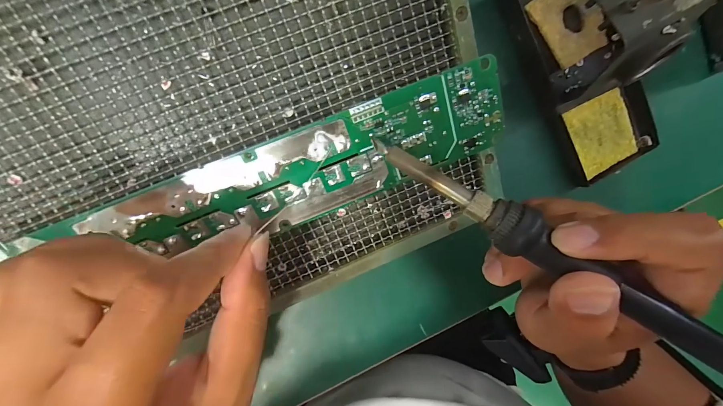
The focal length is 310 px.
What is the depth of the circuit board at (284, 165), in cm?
15.9
